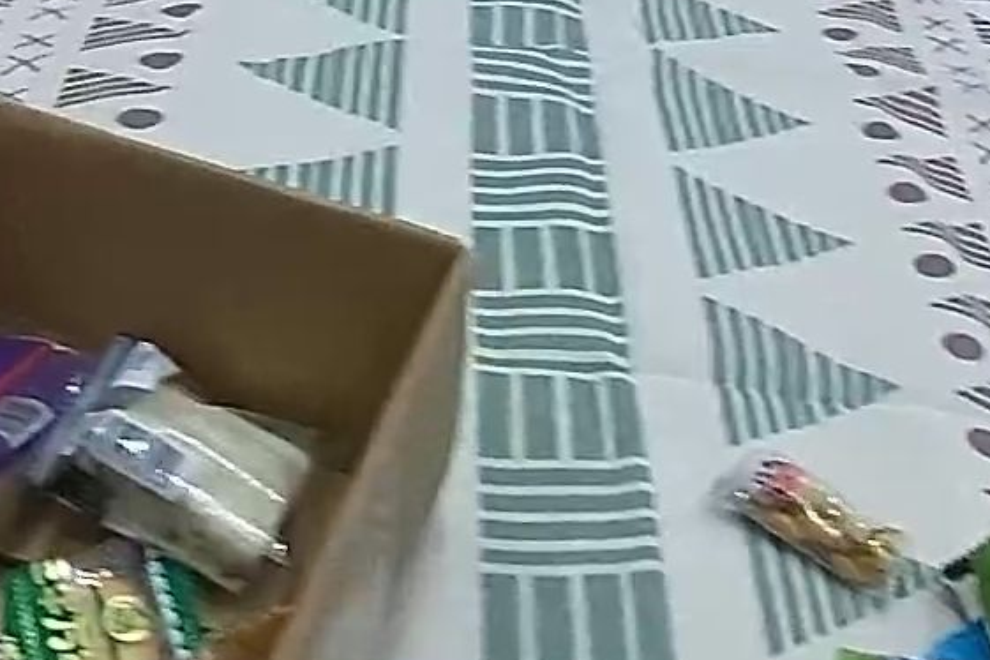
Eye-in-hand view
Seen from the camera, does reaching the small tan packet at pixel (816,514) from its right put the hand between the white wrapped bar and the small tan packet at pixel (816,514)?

no

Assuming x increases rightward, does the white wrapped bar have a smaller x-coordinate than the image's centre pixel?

yes

